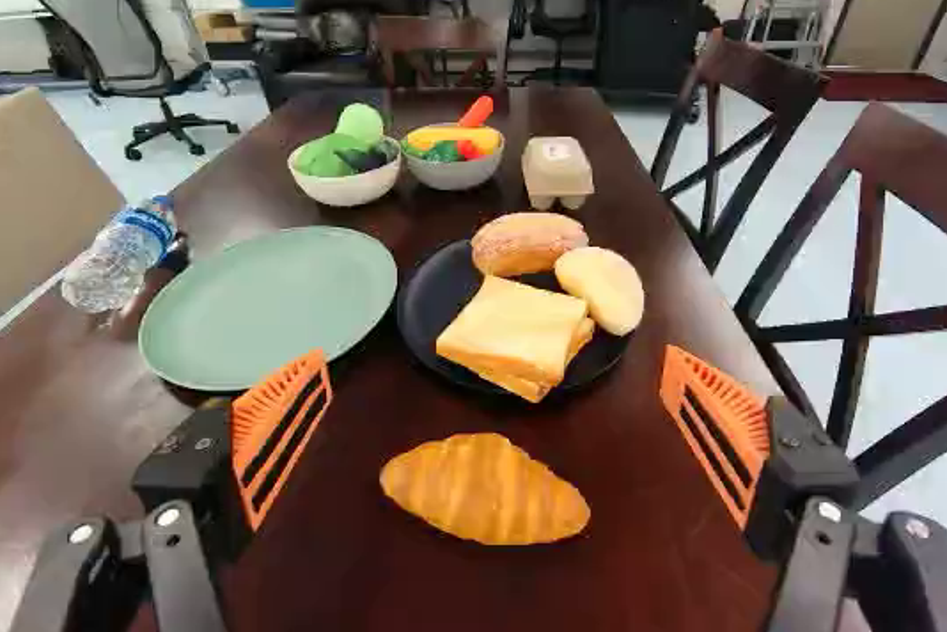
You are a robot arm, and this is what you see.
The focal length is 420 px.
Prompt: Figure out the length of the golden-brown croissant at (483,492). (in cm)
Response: 13.3 cm

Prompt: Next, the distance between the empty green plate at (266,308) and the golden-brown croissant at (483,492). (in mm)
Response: 313 mm

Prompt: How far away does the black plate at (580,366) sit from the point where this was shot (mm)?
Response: 387 mm

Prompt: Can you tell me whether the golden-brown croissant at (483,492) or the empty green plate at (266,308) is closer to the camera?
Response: The golden-brown croissant

